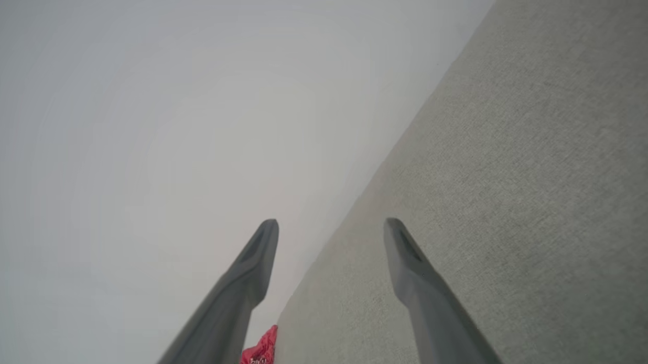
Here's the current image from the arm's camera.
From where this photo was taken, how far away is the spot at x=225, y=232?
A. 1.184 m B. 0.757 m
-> B. 0.757 m
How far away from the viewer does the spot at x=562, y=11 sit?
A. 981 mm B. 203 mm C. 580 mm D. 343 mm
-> B. 203 mm
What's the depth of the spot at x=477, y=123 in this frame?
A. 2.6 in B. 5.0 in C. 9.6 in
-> C. 9.6 in
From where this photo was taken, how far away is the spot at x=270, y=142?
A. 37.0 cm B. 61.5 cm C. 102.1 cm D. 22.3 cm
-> B. 61.5 cm
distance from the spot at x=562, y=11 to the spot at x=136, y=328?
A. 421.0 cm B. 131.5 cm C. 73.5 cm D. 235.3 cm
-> B. 131.5 cm
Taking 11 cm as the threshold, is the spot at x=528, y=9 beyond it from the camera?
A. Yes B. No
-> A. Yes
